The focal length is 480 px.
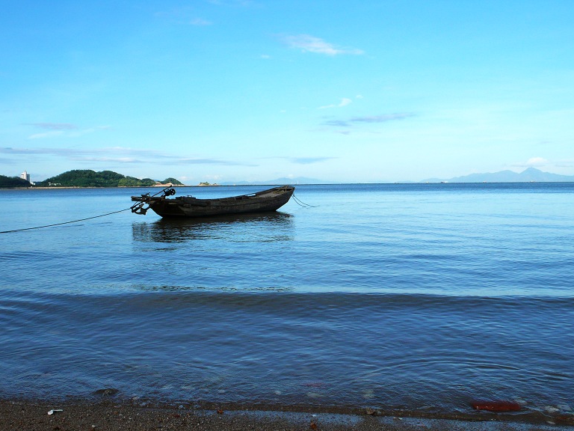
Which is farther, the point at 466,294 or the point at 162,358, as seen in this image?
the point at 466,294

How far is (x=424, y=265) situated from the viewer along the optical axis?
14241 mm

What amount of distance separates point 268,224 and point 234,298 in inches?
837

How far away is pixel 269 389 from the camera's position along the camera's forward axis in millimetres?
5711

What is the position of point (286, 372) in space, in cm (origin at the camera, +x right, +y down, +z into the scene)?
(0, 204, 624)

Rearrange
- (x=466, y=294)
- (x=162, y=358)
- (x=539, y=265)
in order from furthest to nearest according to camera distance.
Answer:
(x=539, y=265) → (x=466, y=294) → (x=162, y=358)

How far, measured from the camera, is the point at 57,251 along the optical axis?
19771 millimetres

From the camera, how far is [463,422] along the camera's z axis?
4780 mm

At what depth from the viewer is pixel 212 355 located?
274 inches

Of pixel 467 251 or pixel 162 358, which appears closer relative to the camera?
pixel 162 358

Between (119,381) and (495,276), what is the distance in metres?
9.85

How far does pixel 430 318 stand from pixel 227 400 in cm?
462

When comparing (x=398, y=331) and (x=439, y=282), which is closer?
(x=398, y=331)

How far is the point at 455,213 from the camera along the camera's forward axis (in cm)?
3676

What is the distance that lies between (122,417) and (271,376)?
1847 millimetres

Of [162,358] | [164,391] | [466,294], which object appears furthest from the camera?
[466,294]

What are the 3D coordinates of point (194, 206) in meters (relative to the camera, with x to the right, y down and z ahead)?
(-6.35, -0.64, 33.46)

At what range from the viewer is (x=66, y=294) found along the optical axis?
1145 cm

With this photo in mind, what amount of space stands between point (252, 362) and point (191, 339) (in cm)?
160

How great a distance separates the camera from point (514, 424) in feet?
15.5

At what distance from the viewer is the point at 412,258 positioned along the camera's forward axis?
1555 cm

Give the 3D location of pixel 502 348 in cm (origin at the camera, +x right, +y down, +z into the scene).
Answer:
(319, 197, 696)

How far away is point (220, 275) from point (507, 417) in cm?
973
